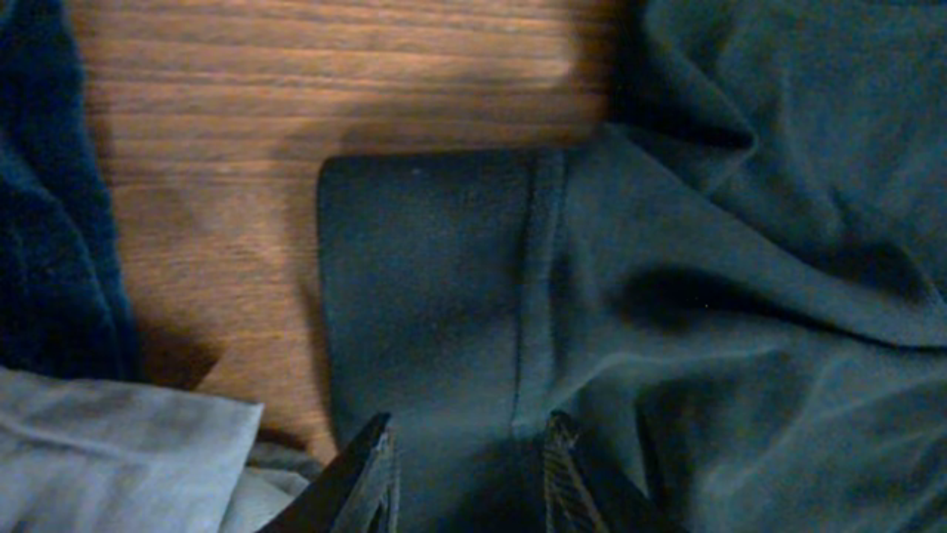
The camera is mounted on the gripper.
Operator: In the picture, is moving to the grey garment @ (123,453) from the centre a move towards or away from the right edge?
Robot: away from
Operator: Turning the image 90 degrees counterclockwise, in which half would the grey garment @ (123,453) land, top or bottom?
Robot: bottom
